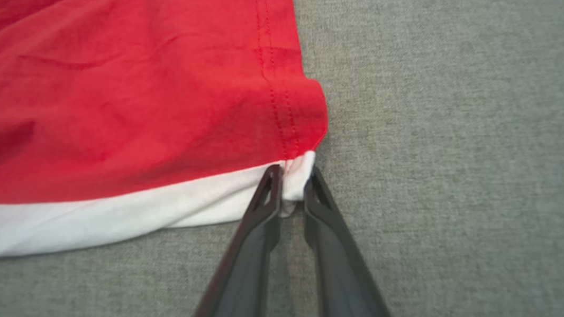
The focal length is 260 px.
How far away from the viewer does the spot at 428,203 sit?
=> 8.7 cm
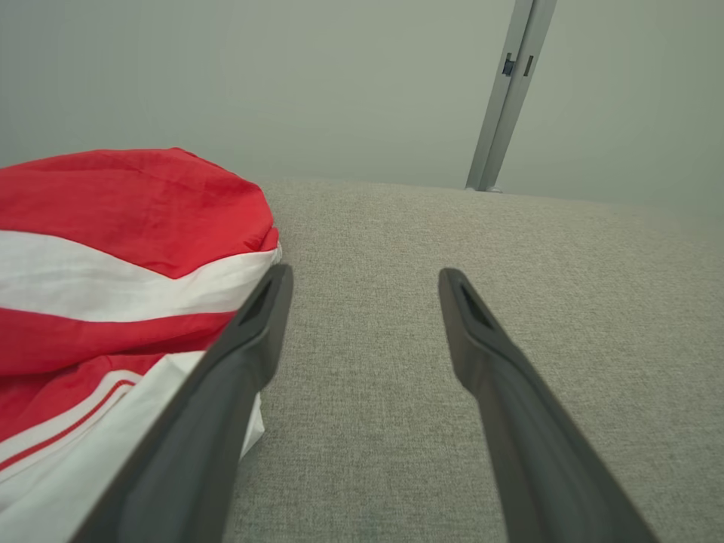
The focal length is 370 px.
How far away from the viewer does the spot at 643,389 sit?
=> 22.7 cm
